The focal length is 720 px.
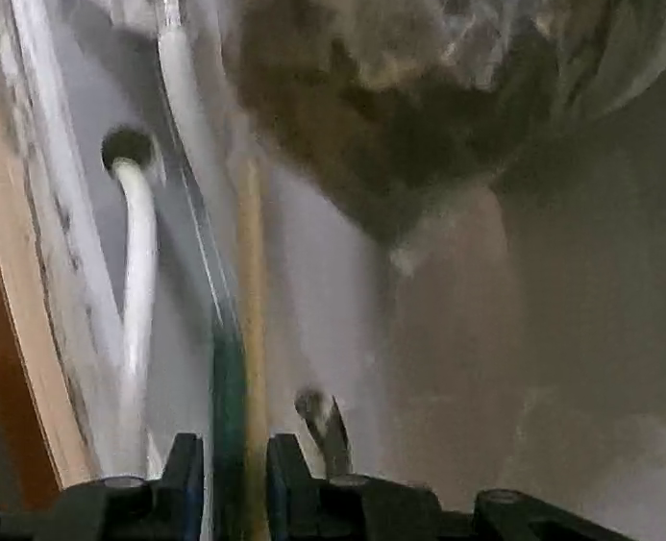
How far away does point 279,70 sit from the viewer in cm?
26.2

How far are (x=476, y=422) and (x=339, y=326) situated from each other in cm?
11.9

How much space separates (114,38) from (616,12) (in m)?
0.429

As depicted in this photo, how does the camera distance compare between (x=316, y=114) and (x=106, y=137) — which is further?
(x=106, y=137)

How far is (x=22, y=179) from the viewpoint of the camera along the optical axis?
1.601 feet

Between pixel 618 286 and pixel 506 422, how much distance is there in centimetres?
11.2

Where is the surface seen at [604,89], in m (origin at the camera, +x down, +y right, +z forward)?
(-0.068, 0.105, 0.253)

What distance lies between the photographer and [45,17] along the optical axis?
1.665 ft

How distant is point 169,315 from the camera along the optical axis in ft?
1.790

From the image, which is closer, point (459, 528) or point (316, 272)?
point (459, 528)

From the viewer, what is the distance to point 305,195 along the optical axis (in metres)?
0.496

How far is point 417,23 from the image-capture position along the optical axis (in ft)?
0.782

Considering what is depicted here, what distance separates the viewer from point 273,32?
0.254 m

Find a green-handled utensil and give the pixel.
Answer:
(229, 381)

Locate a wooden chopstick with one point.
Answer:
[253, 284]

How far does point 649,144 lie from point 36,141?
0.418m

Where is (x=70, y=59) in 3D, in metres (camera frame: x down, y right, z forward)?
(-0.168, -0.202, 0.516)

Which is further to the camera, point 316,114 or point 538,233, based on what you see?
point 538,233

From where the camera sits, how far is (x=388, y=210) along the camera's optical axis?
0.301 meters
